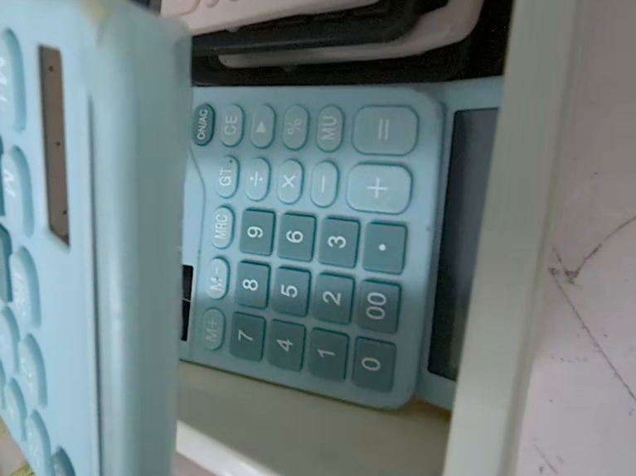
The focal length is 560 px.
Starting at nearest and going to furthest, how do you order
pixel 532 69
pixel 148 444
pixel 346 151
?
pixel 148 444
pixel 532 69
pixel 346 151

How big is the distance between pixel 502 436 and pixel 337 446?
6.8 cm

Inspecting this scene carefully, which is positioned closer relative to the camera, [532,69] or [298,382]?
[532,69]

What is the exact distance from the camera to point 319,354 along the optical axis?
243 mm

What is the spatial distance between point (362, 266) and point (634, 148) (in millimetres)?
120

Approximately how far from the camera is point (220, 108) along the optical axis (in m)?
0.250

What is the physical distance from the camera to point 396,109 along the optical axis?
0.236 metres

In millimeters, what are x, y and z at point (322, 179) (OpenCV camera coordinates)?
(-1, -23, 241)

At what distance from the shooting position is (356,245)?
23.9 cm

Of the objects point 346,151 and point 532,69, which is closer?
point 532,69

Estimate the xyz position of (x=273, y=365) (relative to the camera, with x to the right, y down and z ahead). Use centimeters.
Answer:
(-2.1, 5.0, 24.7)

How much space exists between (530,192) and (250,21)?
0.133 meters

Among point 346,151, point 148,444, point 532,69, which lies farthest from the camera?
point 346,151

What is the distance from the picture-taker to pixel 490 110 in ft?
0.769

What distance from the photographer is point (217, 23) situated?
0.794 ft

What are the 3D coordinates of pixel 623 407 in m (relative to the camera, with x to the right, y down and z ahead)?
(0.114, 0.063, 0.279)

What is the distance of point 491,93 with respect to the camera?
0.769 ft

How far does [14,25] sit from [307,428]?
175 mm

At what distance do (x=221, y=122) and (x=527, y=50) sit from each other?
0.131 metres

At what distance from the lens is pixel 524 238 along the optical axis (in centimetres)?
15.3

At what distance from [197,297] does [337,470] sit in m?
0.097

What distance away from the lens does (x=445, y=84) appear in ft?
0.792
